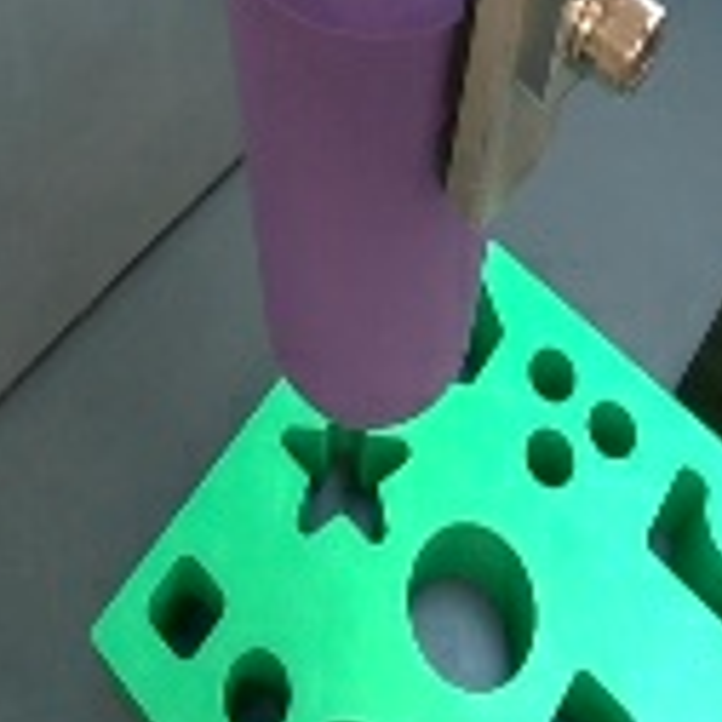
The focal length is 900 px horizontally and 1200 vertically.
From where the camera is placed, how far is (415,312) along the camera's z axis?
0.166 m

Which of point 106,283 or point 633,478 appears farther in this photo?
point 106,283

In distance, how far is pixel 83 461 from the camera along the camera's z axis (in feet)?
1.450

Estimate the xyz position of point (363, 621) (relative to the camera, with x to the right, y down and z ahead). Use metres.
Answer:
(0.001, 0.077, 0.371)

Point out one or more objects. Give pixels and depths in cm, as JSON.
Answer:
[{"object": "purple cylinder", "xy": [369, 54], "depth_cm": 11.4}, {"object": "green block", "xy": [249, 598], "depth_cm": 37.1}]

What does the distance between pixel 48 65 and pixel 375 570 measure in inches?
9.46

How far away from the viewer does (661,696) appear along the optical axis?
0.369 meters

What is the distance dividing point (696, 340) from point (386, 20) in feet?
1.363

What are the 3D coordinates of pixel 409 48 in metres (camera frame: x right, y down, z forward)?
(0.006, -0.030, 0.114)

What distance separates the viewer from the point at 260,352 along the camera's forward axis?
471 millimetres

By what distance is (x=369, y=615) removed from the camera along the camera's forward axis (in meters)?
0.372

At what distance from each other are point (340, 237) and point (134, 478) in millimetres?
318

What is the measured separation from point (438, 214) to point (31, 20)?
1.110ft

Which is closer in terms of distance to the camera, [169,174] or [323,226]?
[323,226]

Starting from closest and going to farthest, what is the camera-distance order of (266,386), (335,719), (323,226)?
(323,226)
(335,719)
(266,386)

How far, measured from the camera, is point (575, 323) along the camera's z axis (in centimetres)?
42.6

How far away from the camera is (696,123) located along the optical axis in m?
0.548

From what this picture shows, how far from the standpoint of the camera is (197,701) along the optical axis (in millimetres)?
355
